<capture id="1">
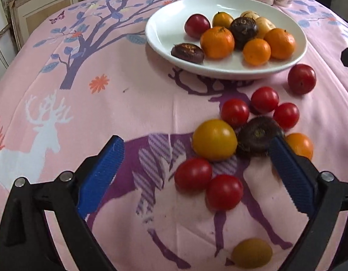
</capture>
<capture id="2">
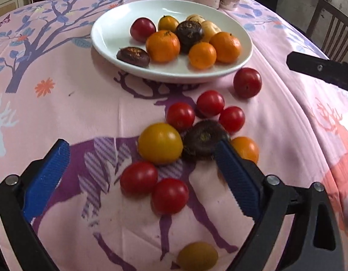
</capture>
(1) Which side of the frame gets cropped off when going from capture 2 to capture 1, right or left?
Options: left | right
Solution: right
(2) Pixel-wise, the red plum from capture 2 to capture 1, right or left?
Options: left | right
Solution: right
